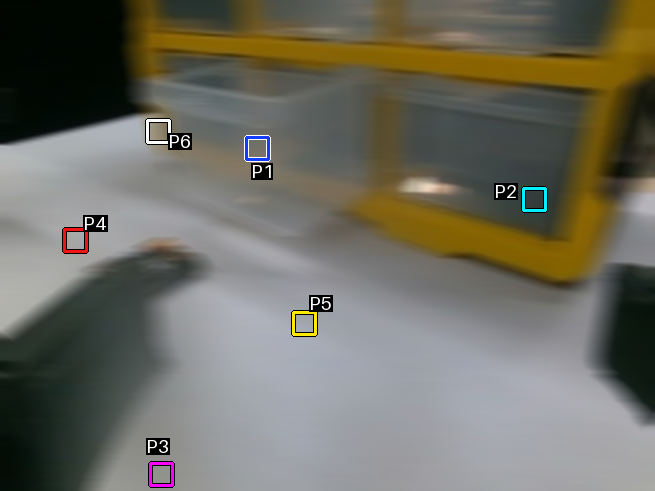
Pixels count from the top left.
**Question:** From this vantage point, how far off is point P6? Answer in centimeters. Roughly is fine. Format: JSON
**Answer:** {"result_cm": 45}

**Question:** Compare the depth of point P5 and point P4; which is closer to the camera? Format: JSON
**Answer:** {"result": "point P5"}

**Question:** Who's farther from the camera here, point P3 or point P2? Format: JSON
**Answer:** {"result": "point P2"}

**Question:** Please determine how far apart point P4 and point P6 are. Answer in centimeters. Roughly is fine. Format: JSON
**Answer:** {"result_cm": 16}

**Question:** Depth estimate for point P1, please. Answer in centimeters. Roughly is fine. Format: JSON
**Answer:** {"result_cm": 25}

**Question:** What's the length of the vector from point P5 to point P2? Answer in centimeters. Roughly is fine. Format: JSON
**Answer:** {"result_cm": 14}

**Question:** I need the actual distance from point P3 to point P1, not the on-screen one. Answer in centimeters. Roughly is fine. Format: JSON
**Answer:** {"result_cm": 16}

